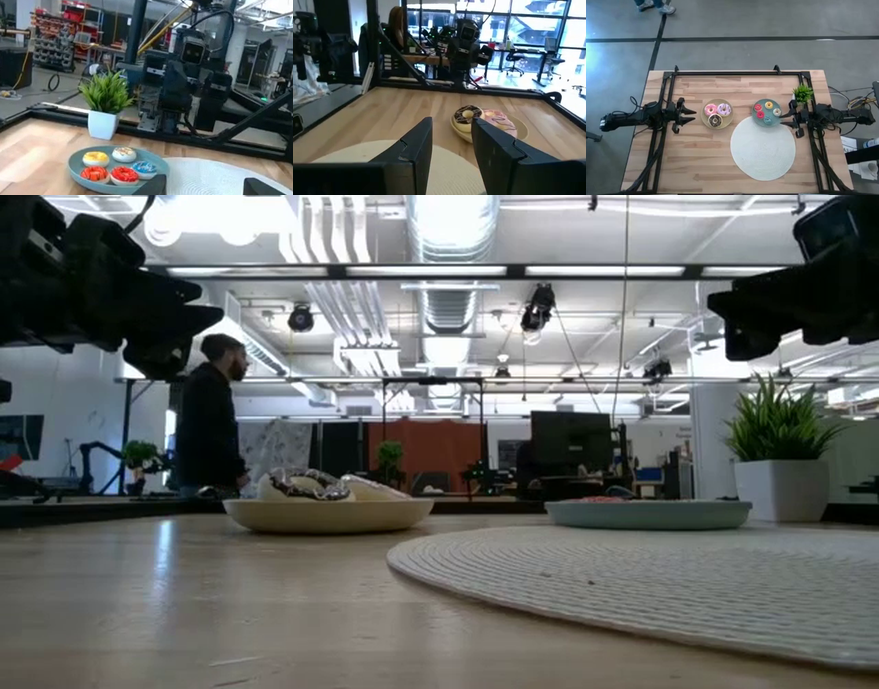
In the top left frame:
The arm's lateral step to align the jaws with the mini donuts at (126,176) is 0.09 metres to the left.
To be level with the mini donuts at (126,176), the gripper must still advance 0.27 metres.
